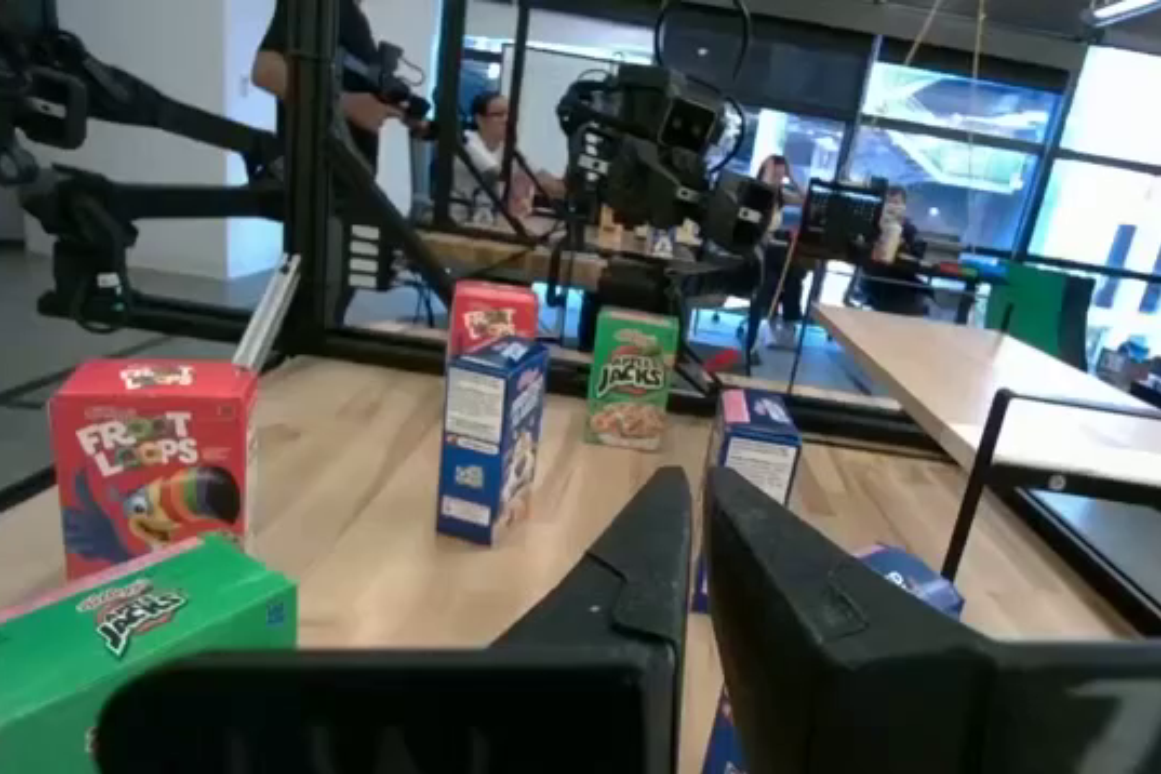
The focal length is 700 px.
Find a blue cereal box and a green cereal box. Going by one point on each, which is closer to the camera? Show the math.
Blue cereal box: pixel (496, 379), depth ≈ 42.8 cm
Green cereal box: pixel (634, 344), depth ≈ 60.6 cm
Depths: 42.8 < 60.6
Answer: blue cereal box
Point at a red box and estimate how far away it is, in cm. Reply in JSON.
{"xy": [154, 442], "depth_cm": 33.1}
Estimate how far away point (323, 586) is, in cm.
36.9
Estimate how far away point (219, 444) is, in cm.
34.2
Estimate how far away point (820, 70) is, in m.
3.536
